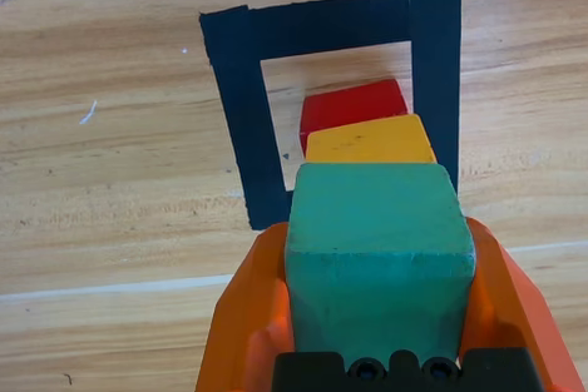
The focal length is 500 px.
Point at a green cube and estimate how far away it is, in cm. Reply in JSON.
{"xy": [375, 258], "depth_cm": 10.8}
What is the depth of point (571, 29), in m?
0.198
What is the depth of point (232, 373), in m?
0.090
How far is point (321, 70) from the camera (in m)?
0.206
